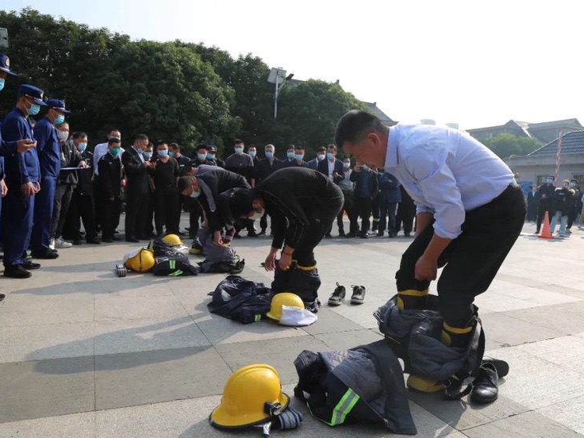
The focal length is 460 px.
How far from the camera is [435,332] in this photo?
309 cm

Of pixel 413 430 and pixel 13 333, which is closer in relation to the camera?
pixel 413 430

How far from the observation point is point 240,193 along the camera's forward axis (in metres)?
4.78

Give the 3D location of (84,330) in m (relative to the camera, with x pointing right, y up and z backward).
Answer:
(-1.89, -1.01, -4.21)

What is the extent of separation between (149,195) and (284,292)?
6.57 metres

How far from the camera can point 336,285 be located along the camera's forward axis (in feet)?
20.8

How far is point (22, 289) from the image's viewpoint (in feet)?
18.6

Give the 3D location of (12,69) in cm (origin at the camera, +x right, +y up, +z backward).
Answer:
(-1502, 803, -2483)

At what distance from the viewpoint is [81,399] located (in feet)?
9.46

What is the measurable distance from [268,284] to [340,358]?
3.55 meters

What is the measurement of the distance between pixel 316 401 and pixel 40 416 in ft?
5.24

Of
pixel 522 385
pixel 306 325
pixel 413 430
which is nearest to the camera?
pixel 413 430

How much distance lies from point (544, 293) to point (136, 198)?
7.95m

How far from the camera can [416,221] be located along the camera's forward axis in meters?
3.57

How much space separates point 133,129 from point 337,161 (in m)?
15.7

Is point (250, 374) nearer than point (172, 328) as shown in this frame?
Yes

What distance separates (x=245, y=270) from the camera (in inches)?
285

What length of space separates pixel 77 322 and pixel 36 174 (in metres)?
2.73

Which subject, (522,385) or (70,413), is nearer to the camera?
(70,413)

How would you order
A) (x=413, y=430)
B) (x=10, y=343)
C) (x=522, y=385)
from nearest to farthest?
(x=413, y=430) < (x=522, y=385) < (x=10, y=343)

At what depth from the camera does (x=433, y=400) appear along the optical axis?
2.98 meters

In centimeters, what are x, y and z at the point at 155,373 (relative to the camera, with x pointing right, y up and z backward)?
(-98, -111, -332)

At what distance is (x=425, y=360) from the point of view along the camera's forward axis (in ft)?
9.63
